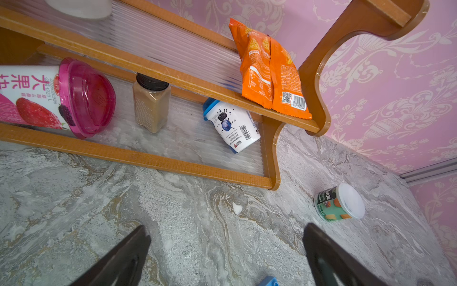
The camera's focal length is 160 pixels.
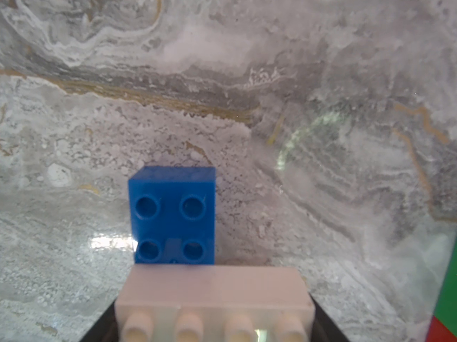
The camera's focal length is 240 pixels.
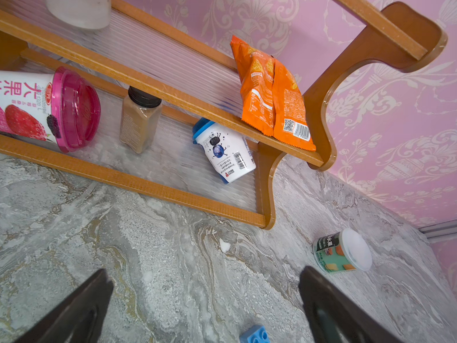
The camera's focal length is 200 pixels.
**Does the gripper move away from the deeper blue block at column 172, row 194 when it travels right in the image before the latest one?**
Yes

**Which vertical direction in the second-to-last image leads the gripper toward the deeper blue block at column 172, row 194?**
Up

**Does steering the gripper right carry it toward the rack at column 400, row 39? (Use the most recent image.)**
Yes

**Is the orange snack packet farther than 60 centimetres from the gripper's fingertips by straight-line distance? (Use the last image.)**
No

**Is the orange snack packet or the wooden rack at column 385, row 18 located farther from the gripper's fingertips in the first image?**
The wooden rack

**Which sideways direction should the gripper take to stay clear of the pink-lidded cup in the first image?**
Right

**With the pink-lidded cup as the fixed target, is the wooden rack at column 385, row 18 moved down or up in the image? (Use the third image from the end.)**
Down

